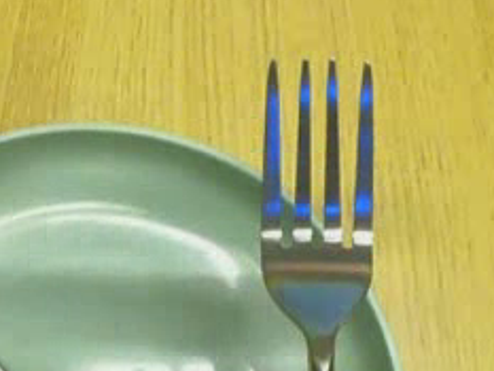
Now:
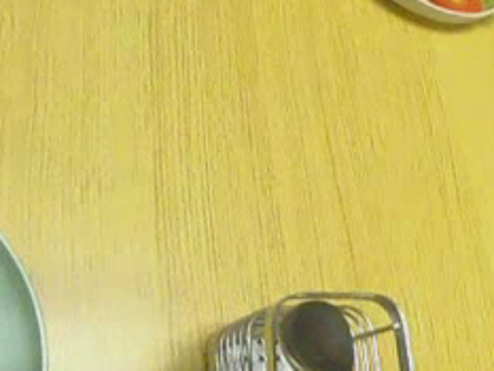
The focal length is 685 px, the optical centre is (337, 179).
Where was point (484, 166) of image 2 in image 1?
out of view
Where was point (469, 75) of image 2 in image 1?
out of view
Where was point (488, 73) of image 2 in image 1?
out of view
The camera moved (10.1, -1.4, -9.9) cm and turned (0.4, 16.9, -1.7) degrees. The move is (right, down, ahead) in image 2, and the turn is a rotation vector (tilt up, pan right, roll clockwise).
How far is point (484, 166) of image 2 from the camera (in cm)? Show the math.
Same point in image 1: out of view, so can't triangulate
Estimated depth: about 58.0 cm
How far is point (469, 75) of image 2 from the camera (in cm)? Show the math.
Same point in image 1: out of view, so can't triangulate
Estimated depth: about 62.4 cm
